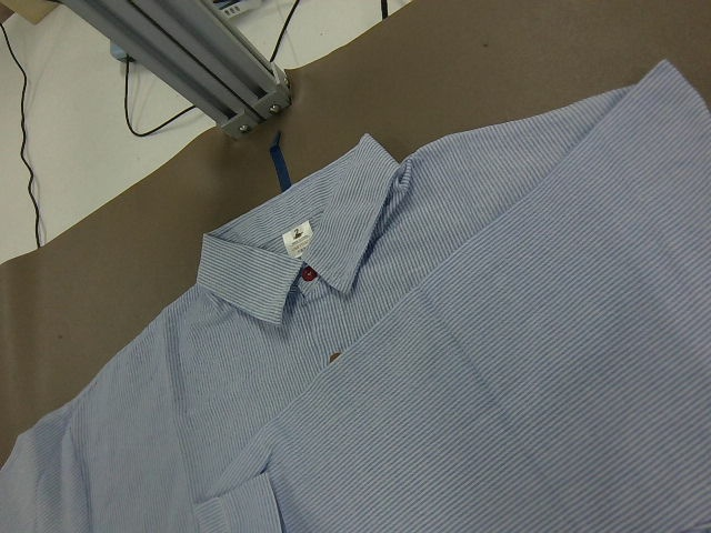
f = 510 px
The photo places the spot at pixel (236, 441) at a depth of 37.5 cm.
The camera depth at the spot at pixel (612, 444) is 26.6 cm.
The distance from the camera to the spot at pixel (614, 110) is 31.0 cm.
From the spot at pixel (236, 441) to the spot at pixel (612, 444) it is 24.9 cm.
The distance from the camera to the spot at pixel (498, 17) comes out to 38.0 cm.
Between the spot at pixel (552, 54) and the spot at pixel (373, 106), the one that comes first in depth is the spot at pixel (552, 54).
